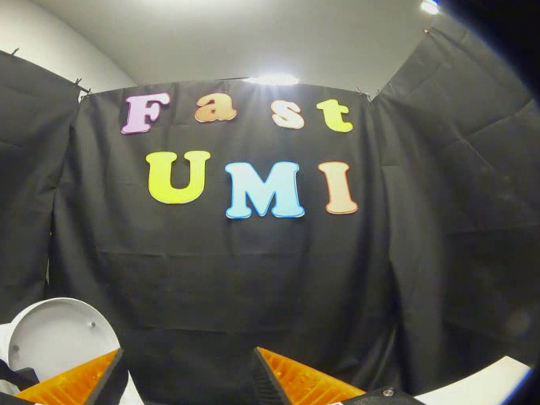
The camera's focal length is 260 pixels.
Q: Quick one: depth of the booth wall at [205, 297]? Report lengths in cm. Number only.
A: 103
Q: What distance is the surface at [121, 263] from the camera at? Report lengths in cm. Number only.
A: 102
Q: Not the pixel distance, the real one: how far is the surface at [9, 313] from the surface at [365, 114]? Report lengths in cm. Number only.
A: 227
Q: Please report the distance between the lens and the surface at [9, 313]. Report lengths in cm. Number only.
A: 59
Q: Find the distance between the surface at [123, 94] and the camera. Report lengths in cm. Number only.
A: 128
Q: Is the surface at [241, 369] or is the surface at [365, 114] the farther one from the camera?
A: surface at [365, 114]
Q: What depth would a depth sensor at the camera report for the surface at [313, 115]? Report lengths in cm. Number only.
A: 137
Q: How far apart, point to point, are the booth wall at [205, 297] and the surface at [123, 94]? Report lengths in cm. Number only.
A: 144
